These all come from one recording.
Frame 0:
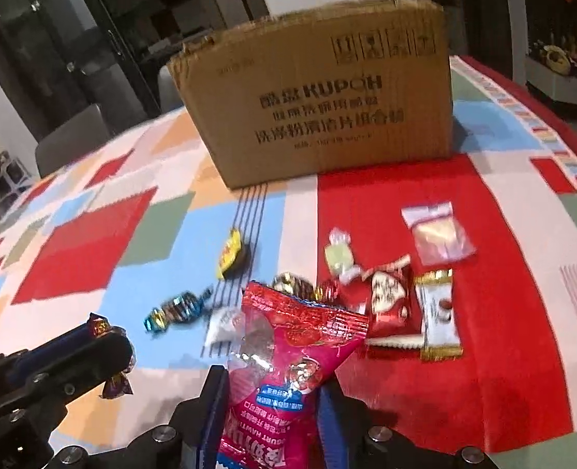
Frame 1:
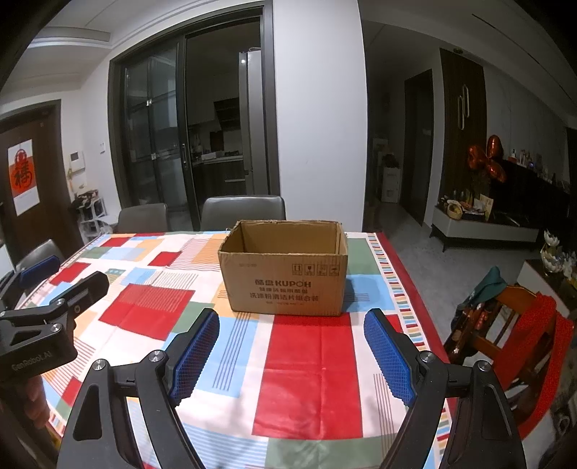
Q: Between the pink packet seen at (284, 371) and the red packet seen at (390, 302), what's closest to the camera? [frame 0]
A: the pink packet
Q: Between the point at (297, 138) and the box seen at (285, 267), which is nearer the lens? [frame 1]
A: the box seen at (285, 267)
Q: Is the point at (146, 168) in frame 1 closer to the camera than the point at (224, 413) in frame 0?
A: nope
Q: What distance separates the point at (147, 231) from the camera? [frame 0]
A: 33.3 cm
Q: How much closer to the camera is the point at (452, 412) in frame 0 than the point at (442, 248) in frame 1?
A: 191.7 cm
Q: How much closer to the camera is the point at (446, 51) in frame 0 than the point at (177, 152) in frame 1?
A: 130.7 cm
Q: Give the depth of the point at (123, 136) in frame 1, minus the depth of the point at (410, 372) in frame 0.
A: 125.7 cm
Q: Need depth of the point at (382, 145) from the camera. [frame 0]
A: 27.8 cm
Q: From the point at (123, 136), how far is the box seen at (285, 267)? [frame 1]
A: 214.3 cm
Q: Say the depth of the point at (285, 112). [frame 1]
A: 123.7 cm
